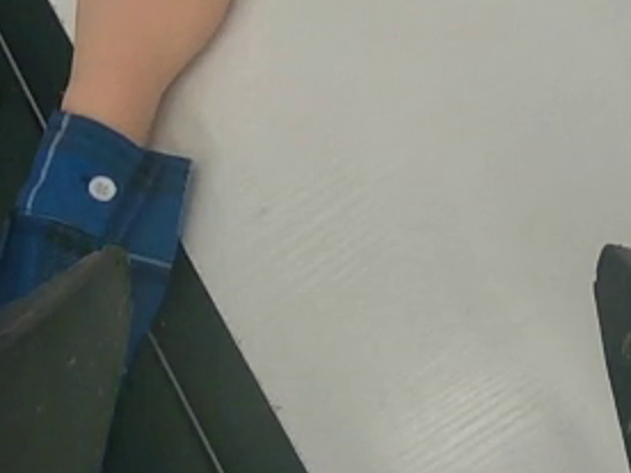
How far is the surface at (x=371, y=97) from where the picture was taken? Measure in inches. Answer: 18.3
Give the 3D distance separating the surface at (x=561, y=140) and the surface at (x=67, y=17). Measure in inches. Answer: 11.4
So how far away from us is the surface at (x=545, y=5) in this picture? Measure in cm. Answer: 46.1
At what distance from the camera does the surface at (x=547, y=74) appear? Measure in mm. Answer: 450
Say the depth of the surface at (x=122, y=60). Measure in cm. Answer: 45.6
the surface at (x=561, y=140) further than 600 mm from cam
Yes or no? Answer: No
